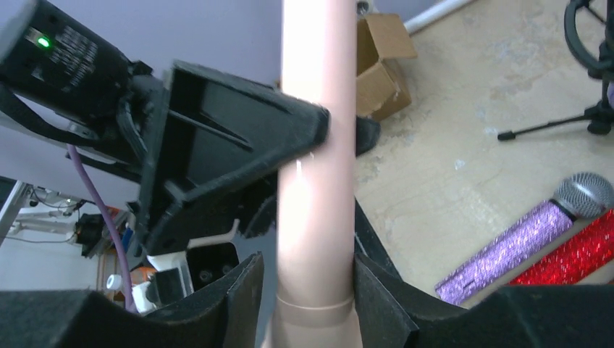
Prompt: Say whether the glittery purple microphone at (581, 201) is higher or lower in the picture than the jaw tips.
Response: Higher.

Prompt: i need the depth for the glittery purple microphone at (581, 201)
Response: 35.4cm.

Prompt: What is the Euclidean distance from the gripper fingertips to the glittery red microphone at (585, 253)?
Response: 36.5cm.

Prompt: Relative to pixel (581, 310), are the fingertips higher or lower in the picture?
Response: Higher.

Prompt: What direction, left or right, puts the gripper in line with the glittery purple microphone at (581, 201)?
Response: Right.

